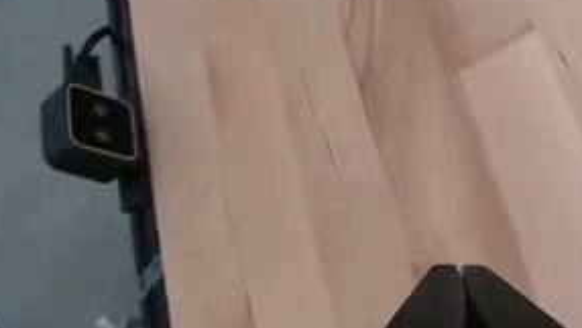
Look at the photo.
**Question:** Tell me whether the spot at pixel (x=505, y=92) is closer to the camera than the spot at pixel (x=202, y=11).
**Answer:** yes

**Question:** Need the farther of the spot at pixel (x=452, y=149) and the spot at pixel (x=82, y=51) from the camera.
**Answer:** the spot at pixel (x=82, y=51)

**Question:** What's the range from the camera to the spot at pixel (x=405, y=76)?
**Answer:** ~0.322 m

